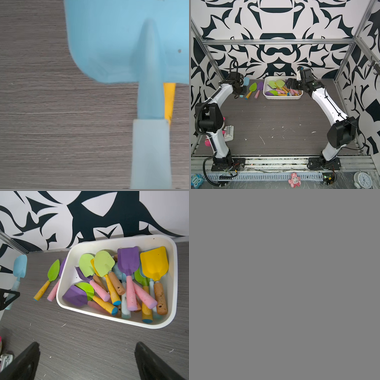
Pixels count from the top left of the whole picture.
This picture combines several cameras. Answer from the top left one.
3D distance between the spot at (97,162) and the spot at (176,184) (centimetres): 10.2
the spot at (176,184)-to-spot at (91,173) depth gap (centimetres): 3.8
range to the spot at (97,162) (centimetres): 21.6
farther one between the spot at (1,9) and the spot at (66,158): spot at (1,9)
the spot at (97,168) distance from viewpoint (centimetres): 21.5
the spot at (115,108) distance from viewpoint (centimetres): 21.5
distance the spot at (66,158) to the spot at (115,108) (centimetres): 8.6
